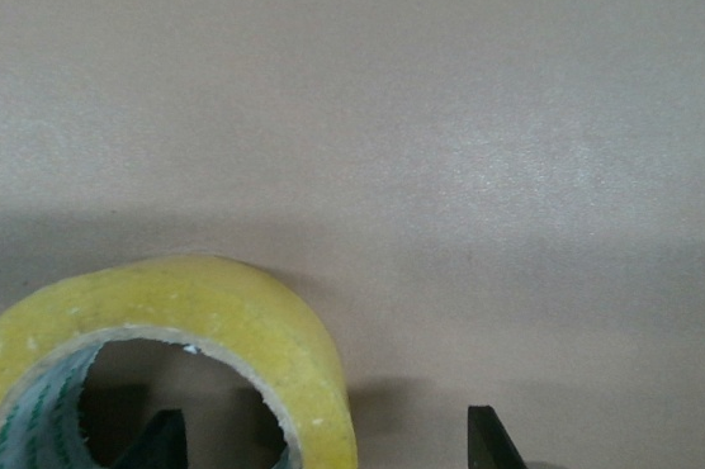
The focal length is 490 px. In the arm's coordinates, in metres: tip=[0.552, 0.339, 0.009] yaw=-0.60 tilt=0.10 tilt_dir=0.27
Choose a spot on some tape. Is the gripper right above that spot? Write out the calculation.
Tape: at (19, 375)
Spot straight below the gripper: (327, 417)
Gap right in the image ≈ -0.074 m
Gap up in the image ≈ 0.030 m
Image right, in the arm's axes = (cos(yaw), sin(yaw)) = (cos(-0.60), sin(-0.60)) = (0.825, -0.565)
Image up, in the arm's axes = (-sin(yaw), cos(yaw)) = (0.565, 0.825)
Move = gap right · image right + gap up · image up = -0.074 · (0.825, -0.565) + 0.030 · (0.565, 0.825) = (-0.044, 0.067) m
Target = tip + move = (0.552, 0.339) + (-0.044, 0.067) = (0.508, 0.406) m
Length of the move = √((-0.044)² + 0.067²) = 0.080 m
Lined up (within 0.02 m)? 0.080 ≥ 0.02, so no
